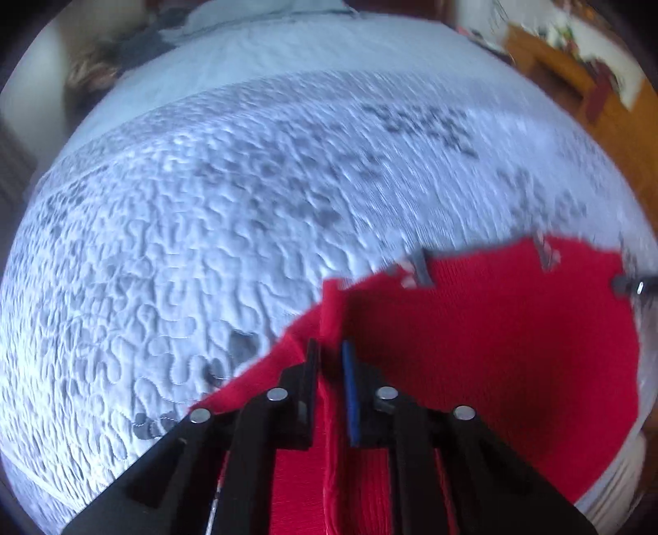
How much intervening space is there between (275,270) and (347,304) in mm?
65

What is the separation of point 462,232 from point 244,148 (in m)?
0.269

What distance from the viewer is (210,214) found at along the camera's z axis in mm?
222

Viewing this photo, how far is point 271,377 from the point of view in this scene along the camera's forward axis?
0.151m

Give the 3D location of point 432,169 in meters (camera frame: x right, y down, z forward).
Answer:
(0.126, -0.134, 0.267)

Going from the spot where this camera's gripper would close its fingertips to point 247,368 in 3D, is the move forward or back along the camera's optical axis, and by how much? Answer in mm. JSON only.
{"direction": "forward", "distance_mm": 28}

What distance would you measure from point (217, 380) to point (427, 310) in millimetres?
161

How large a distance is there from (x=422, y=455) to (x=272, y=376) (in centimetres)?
11.9

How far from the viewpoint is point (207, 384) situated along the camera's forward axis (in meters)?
0.153

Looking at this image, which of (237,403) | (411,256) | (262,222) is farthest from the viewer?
(262,222)

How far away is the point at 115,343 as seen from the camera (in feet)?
0.516

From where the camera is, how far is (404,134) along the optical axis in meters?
0.298

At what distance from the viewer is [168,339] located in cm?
16.7

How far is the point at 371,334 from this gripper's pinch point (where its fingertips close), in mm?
45

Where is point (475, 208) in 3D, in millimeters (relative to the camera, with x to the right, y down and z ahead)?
(165, -80, 241)

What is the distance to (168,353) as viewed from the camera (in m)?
0.161

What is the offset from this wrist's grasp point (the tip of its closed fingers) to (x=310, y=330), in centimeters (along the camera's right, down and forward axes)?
(-1.1, -0.1, 3.6)

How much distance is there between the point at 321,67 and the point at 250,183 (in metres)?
0.388

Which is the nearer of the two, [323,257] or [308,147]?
[323,257]

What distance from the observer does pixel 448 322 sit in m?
0.171

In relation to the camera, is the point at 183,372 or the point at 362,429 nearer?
the point at 362,429

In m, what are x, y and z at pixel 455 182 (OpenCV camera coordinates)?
(0.152, -0.116, 0.259)

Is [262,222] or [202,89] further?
[202,89]

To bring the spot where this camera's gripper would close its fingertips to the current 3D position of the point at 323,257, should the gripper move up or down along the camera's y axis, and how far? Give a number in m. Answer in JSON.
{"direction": "up", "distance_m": 0.053}

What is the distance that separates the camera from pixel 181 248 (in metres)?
0.205

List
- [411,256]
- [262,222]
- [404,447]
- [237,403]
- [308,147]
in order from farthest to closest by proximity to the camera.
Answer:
[308,147]
[262,222]
[411,256]
[237,403]
[404,447]

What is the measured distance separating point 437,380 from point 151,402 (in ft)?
0.691
